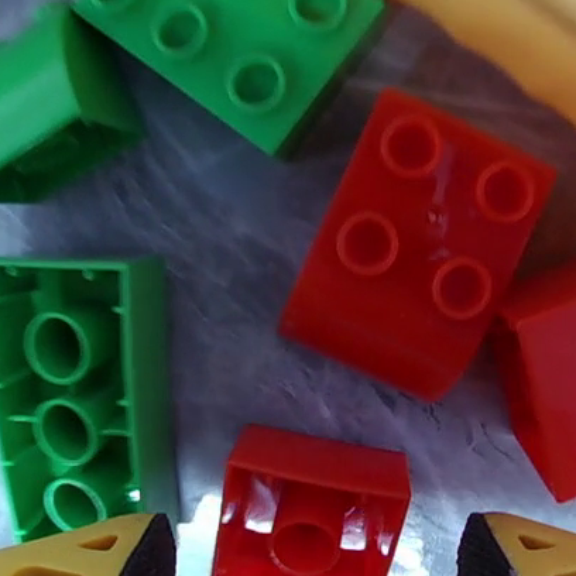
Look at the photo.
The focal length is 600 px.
[INFO] length (the studded red brick @ (x=418, y=237)): 0.043 metres
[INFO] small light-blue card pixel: not in this picture
